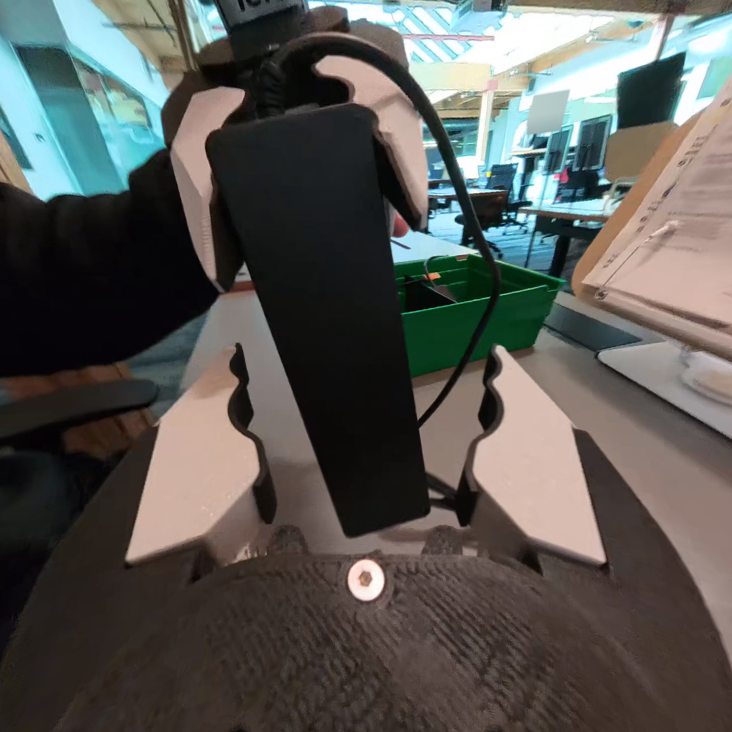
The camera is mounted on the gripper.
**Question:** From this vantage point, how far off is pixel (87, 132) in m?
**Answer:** 4.1

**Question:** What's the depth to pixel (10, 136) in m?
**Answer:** 3.2

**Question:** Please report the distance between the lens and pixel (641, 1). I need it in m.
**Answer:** 4.6

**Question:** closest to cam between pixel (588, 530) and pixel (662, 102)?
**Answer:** pixel (588, 530)

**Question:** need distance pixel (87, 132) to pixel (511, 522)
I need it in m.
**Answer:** 6.3

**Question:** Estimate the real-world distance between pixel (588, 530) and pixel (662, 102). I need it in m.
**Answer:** 2.1

